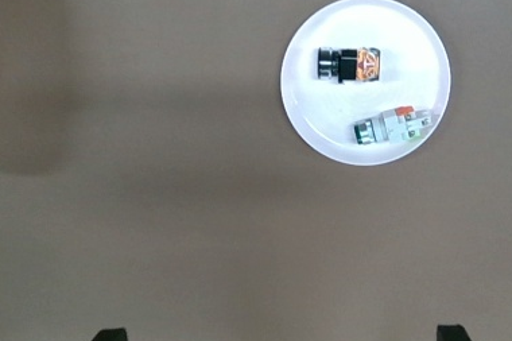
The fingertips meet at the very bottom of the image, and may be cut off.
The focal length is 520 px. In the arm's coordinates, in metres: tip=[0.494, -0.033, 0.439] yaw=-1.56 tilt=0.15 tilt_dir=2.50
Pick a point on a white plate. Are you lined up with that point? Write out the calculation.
White plate: at (324, 109)
Where the gripper would land: (340, 107)
Gap right in the picture ≈ -0.019 m
Gap up in the picture ≈ -0.003 m
Picture right, in the arm's axes = (cos(yaw), sin(yaw)) = (cos(-1.56), sin(-1.56)) = (0.011, -1.000)
Picture up, in the arm's axes = (-sin(yaw), cos(yaw)) = (1.000, 0.011)
Move = gap right × picture right + gap up × picture up = -0.019 × (0.011, -1.000) + (-0.003) × (1.000, 0.011) = (-0.003, 0.019) m
Goal = tip + move = (0.494, -0.033) + (-0.003, 0.019) = (0.491, -0.014) m
Distance to move = √((-0.003)² + 0.019²) = 0.019 m
Lined up (within 0.02 m)? 0.019 < 0.02, so yes
